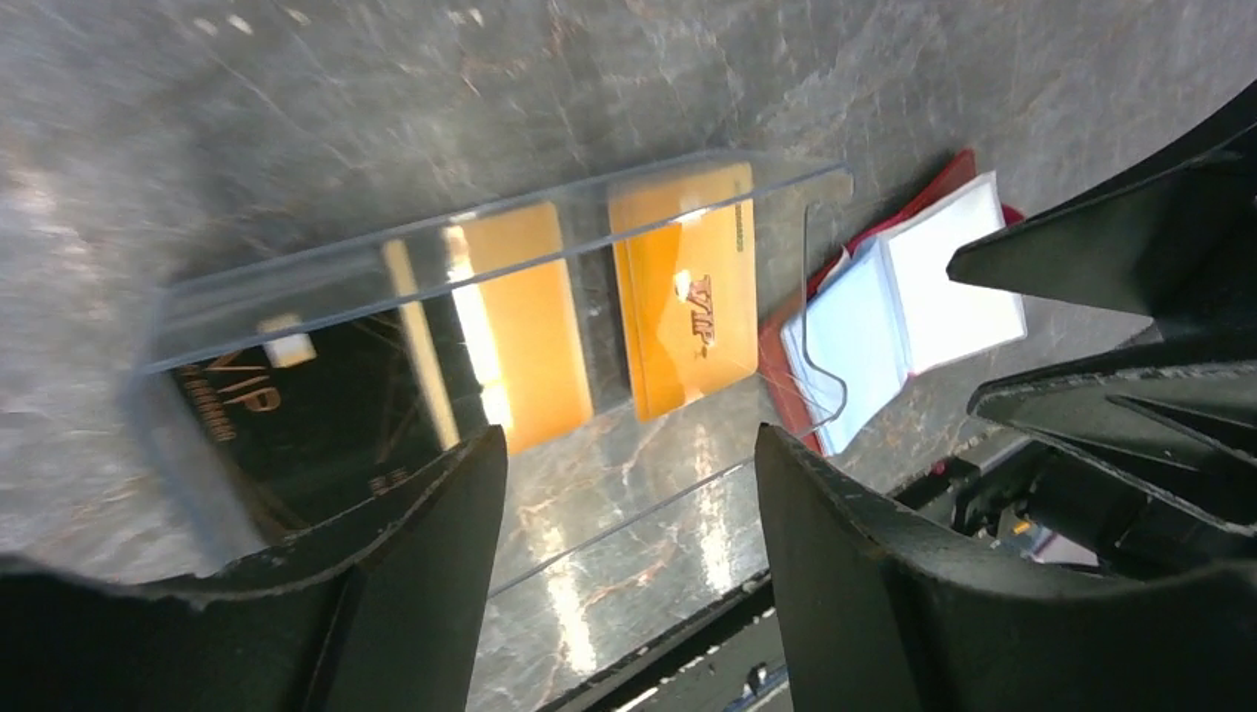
[request] Where along the depth axis is the gold card @ 687,263, counting from the camera?
[reply] 9.1 in
[request] Distance of the black VIP card @ 325,416 from the lens?
[reply] 6.8 in
[request] Length of the gold card @ 687,263?
[reply] 3.4 in
[request] How far is the gold card @ 687,263 located from the black VIP card @ 325,416?
[reply] 5.0 in
